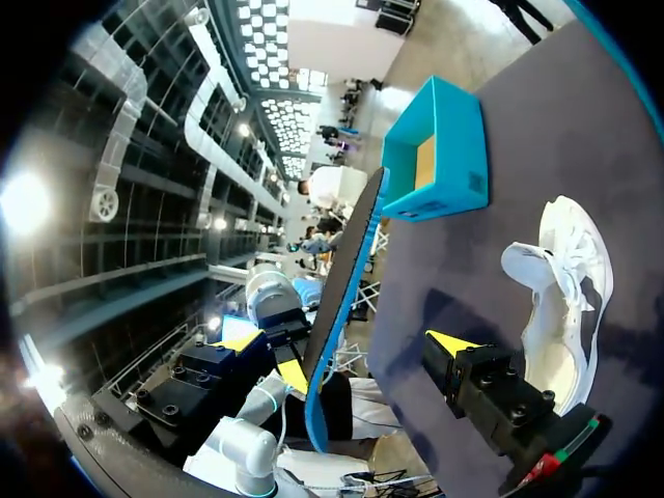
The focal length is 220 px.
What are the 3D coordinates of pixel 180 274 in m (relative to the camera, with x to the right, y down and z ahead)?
(-4.875, 0.565, 5.033)

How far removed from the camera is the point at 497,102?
310 millimetres

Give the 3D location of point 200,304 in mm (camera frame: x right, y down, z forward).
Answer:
(-4963, 1683, 6119)

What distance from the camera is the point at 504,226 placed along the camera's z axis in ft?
1.07

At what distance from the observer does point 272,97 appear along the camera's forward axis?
5880 millimetres

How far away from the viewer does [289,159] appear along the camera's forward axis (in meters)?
7.31

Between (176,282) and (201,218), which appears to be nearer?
(176,282)

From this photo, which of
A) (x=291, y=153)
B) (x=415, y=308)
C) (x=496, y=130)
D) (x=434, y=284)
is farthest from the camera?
(x=291, y=153)

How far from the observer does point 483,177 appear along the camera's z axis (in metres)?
0.36

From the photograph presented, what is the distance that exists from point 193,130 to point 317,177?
167.75 inches

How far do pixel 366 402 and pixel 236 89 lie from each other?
8.13 meters

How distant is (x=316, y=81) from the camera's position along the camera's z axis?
17.201 ft

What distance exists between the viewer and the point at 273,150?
23.813 ft

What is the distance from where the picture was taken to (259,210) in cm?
745.0

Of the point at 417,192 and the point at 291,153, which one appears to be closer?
the point at 417,192

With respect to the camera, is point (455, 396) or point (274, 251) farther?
point (274, 251)

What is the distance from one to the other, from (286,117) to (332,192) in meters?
6.20

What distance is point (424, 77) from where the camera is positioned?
2209mm

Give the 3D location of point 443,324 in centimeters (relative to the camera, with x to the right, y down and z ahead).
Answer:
(23.3, 16.6, 47.0)

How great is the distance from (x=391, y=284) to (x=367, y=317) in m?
2.81

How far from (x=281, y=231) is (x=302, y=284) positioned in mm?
4990

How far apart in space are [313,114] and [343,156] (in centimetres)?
199.7

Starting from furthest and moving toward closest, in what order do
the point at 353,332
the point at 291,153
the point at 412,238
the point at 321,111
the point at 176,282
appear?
the point at 291,153 > the point at 321,111 > the point at 176,282 > the point at 353,332 > the point at 412,238
